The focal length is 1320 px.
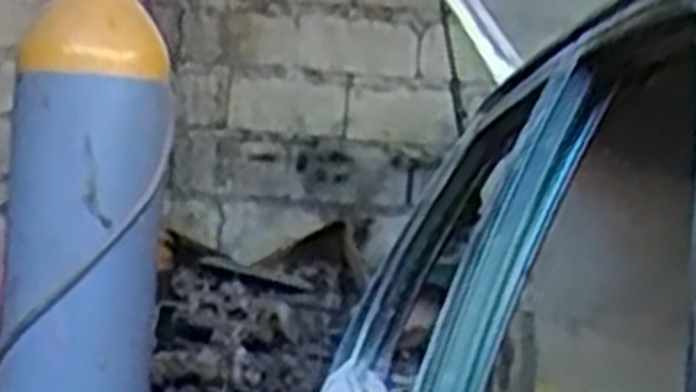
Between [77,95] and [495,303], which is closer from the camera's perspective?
[495,303]

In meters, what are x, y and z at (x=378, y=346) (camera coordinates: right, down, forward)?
(0.044, 0.219, 1.921)

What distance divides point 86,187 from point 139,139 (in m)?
0.096

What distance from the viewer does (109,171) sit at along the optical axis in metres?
1.754

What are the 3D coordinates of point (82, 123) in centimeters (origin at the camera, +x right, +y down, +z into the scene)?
(-35.2, -9.6, 174.1)

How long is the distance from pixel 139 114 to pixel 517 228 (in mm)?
795

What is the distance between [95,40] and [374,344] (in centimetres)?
59.9

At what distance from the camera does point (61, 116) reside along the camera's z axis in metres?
1.746

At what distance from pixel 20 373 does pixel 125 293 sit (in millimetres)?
182

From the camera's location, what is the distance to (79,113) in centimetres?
174.0

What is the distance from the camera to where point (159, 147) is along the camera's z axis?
180.6cm

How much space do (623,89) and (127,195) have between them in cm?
76.4

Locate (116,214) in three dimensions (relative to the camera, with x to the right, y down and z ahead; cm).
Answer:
(-31.1, 2.5, 176.3)

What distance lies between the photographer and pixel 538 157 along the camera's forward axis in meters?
1.074

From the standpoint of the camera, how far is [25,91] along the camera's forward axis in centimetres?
179.6

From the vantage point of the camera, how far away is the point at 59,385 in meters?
1.739

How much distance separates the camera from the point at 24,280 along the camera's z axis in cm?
177.6

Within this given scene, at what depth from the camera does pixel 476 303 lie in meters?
1.138

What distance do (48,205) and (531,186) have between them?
2.880ft

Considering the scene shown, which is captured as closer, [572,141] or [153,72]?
[572,141]

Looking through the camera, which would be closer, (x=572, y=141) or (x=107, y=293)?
(x=572, y=141)
